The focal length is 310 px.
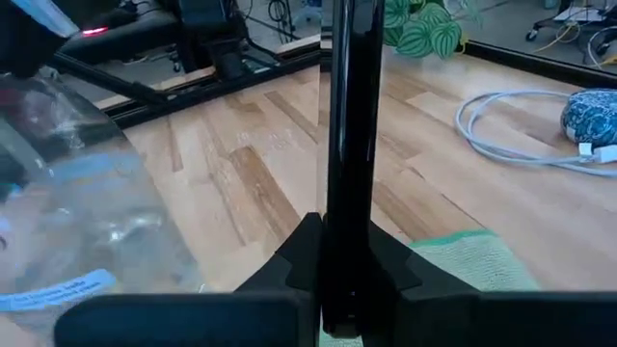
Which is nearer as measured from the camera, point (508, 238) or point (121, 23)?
point (508, 238)

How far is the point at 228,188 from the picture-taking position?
1.165ft

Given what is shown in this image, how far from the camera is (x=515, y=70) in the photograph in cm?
46.7

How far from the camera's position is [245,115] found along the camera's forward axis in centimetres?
49.7

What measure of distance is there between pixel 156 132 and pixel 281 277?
0.511 m

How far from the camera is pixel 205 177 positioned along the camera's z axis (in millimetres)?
379

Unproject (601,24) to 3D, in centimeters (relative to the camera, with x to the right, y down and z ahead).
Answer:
(223.2, -114.3, 234.8)

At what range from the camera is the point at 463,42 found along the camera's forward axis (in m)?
0.498

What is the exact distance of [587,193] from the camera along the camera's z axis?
0.268 metres

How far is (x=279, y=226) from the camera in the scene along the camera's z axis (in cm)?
29.7

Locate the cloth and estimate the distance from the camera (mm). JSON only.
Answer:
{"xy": [463, 260], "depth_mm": 221}

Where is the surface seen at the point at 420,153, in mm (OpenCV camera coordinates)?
(126, -23, 350)

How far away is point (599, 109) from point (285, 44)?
1.852 feet

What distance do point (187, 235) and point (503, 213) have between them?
0.962 feet

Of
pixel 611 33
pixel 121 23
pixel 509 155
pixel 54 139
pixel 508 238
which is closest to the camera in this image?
pixel 54 139

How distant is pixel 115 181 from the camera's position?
0.162 m

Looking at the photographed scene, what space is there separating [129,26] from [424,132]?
709mm

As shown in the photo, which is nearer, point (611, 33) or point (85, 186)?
point (85, 186)
